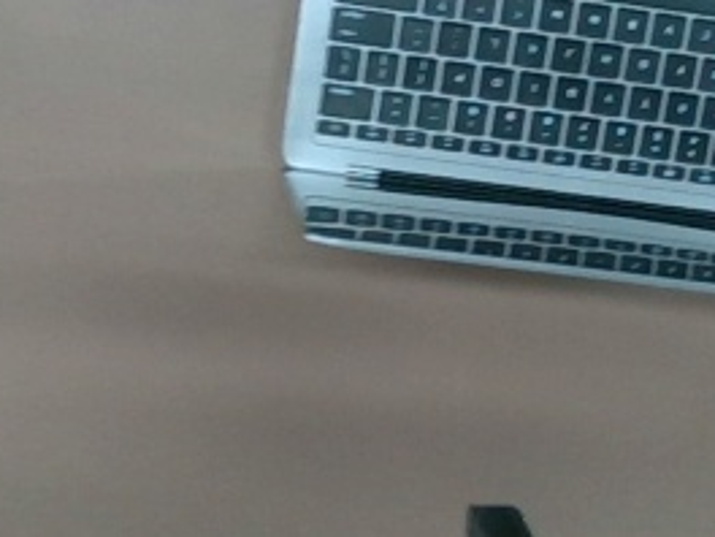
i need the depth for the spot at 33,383 53.3 centimeters.
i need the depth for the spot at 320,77 50.3 centimeters.
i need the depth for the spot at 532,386 56.2 centimeters.
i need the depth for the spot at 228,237 52.5 centimeters.
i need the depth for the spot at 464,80 51.1 centimeters.
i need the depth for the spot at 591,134 52.6 centimeters.
